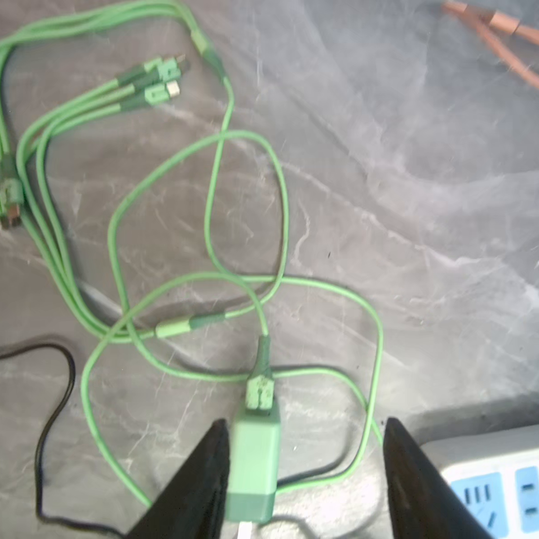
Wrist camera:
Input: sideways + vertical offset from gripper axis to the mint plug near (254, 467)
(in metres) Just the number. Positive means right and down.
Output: -0.028, 0.067
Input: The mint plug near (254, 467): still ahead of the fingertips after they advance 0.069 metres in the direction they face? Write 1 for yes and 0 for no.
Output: 0
